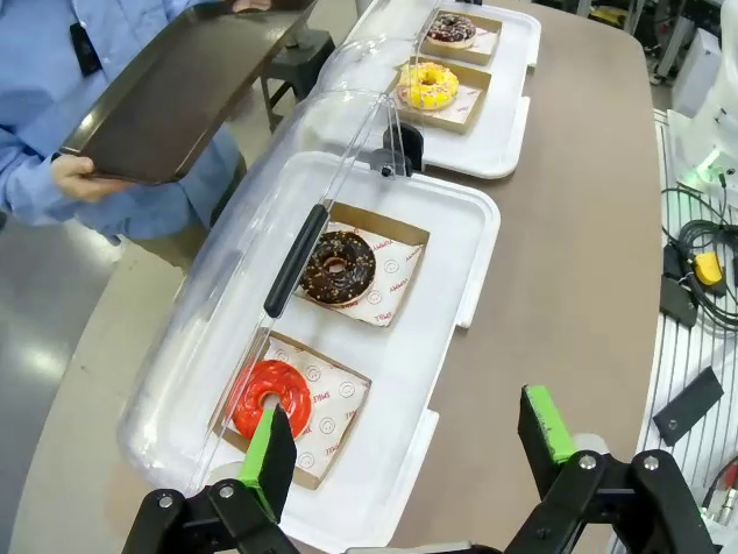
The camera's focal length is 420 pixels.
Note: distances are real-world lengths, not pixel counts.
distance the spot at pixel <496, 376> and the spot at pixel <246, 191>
39.2 centimeters.

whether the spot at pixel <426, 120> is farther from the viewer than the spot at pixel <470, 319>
Yes.

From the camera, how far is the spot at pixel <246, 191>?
53.7 centimeters.

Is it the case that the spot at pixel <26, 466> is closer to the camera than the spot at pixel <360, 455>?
No.

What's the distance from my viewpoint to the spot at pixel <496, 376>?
46.6 centimeters.

